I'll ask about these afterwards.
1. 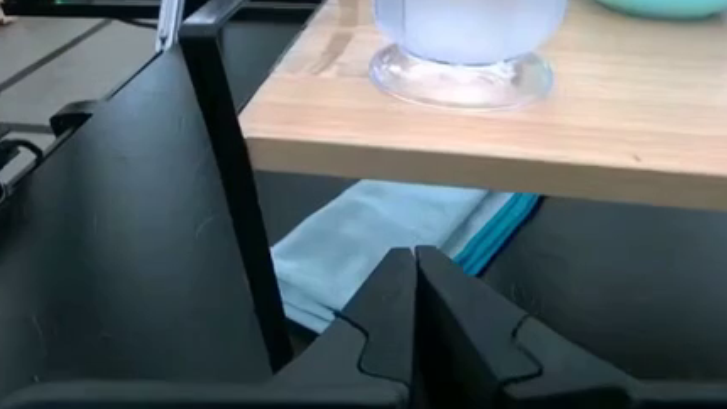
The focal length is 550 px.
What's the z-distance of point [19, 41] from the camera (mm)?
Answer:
2862 mm
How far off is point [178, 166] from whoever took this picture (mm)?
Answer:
423 mm
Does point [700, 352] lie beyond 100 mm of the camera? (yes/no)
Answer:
yes
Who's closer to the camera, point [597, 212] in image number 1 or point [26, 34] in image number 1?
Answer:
point [597, 212] in image number 1
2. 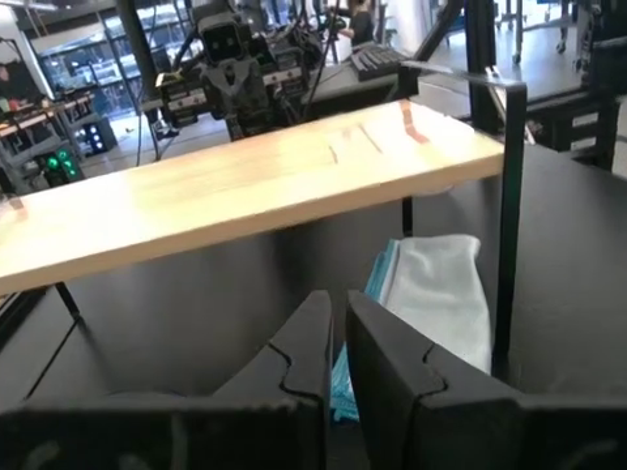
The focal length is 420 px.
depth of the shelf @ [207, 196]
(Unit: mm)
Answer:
269 mm
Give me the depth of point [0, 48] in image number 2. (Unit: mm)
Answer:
3746 mm
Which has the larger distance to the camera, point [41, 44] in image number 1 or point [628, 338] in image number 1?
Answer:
point [41, 44] in image number 1
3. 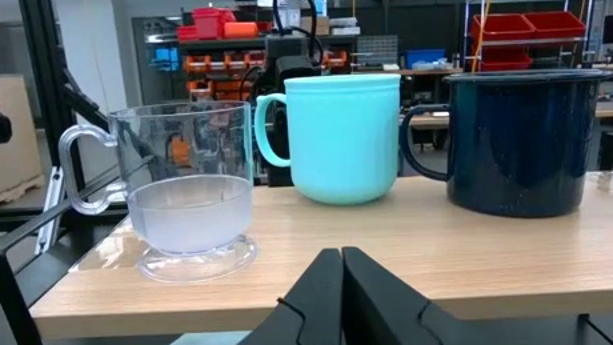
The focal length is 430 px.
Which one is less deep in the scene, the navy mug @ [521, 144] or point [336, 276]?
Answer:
point [336, 276]
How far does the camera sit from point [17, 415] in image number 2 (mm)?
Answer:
34 mm
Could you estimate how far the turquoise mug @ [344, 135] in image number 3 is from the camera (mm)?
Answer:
313 mm
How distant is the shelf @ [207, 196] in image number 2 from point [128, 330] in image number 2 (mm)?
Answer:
225 mm
